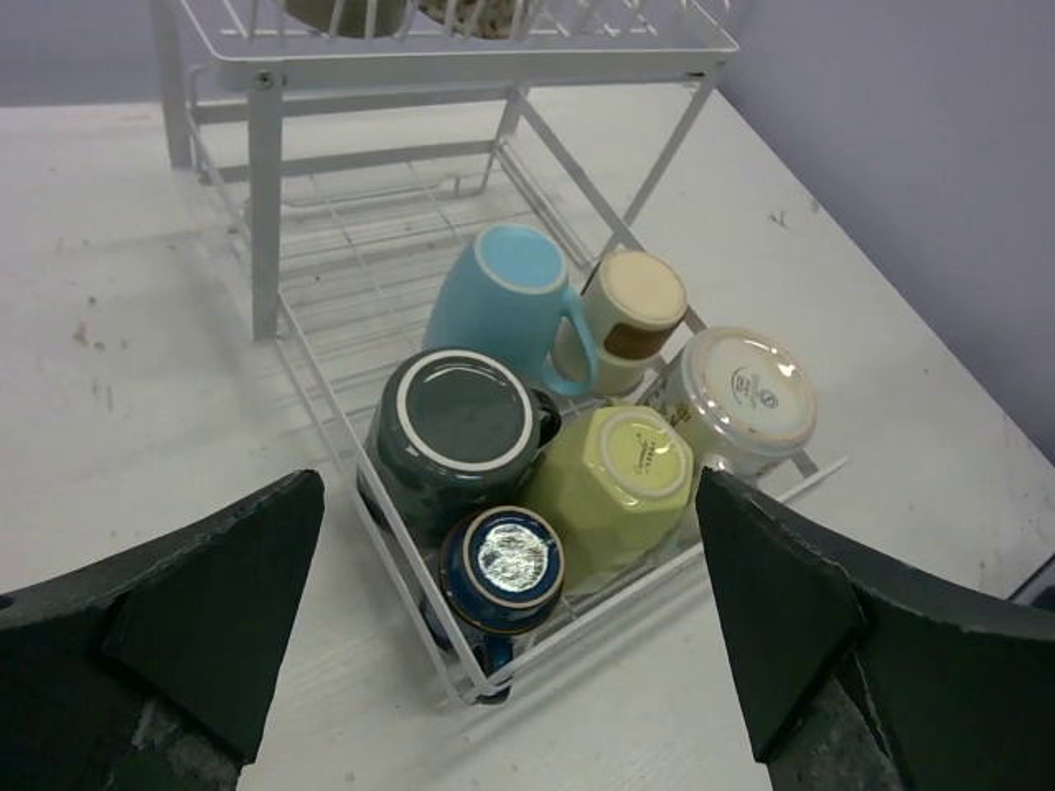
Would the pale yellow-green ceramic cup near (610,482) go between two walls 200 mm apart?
Yes
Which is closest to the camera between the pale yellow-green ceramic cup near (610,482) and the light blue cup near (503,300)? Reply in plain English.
The pale yellow-green ceramic cup is closer to the camera.
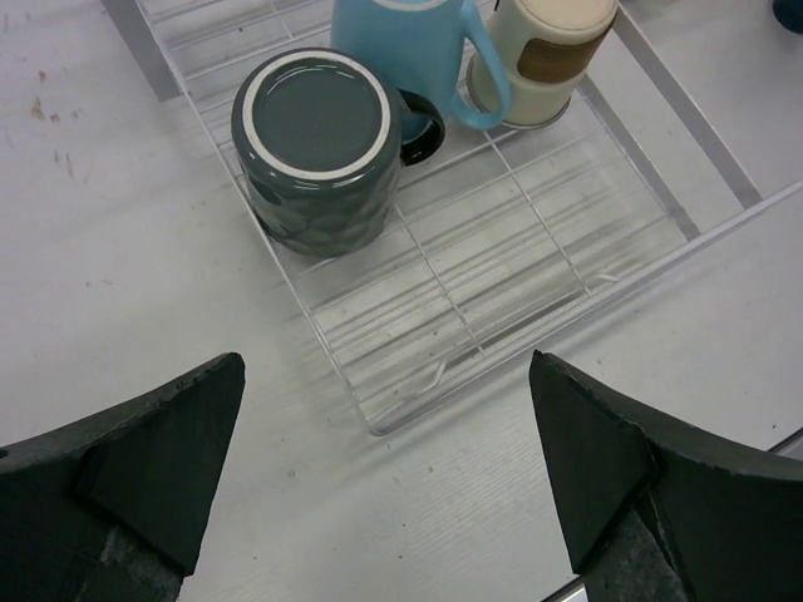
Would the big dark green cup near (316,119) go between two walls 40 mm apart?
No
